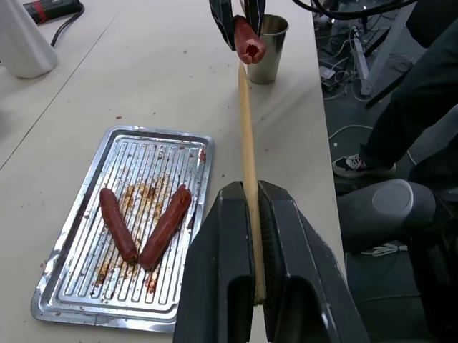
To correct an aim that landed on the sausage near column 158, row 242 when the grey-beige cup near column 261, row 73 was the target, which way in the image should it move, right or left?
(1) right
(2) left
=> 1
Mirror this picture across its vertical midline: is the sausage near column 158, row 242 now right or left of centre?
(1) right
(2) left
=> 1
If the camera fired its flash, would the sausage near column 158, row 242 catch more of that light than the grey-beige cup near column 261, row 73?
(1) yes
(2) no
=> 1
